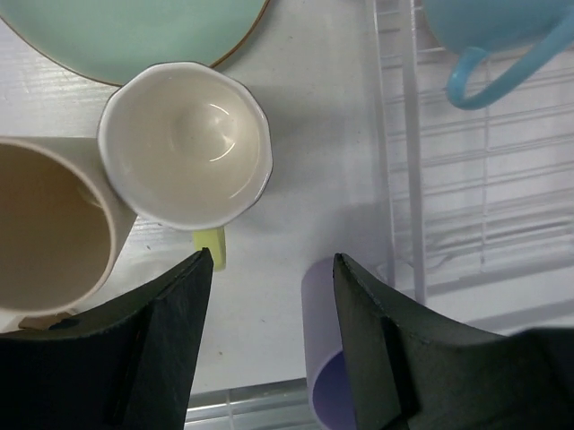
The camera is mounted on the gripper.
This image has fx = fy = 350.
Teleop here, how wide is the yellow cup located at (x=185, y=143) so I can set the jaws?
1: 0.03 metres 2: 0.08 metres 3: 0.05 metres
2
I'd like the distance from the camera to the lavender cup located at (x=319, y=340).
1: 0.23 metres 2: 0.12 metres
1
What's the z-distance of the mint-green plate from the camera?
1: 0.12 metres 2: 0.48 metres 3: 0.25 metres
3
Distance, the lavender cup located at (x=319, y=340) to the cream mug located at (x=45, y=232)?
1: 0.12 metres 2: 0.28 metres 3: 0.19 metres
3
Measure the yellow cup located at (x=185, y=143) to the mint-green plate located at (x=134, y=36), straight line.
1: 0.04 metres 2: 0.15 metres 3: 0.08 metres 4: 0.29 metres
3
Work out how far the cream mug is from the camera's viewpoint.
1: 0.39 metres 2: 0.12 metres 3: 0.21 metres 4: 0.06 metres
3
